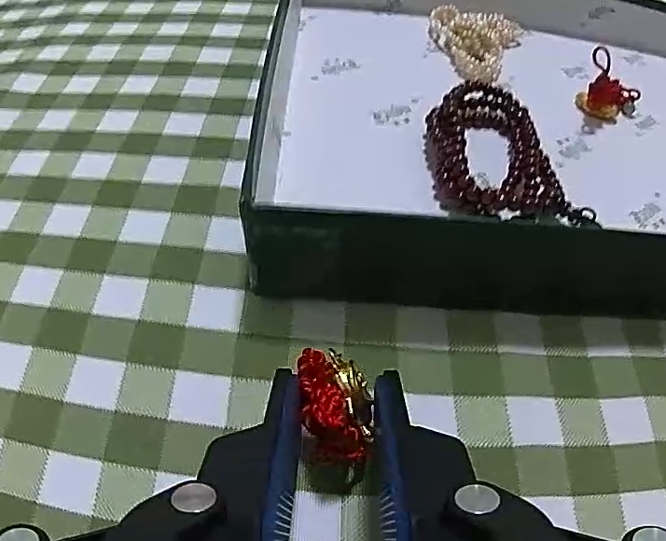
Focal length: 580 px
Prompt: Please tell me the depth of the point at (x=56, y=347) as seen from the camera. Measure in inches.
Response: 5.7 inches

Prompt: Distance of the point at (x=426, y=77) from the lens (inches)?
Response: 9.8 inches

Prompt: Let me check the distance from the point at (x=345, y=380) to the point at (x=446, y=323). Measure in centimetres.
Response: 5.0 centimetres

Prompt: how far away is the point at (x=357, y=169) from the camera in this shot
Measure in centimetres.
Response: 20.0 centimetres

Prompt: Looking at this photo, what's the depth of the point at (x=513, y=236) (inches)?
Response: 5.5 inches

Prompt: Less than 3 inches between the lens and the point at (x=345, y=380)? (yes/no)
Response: No

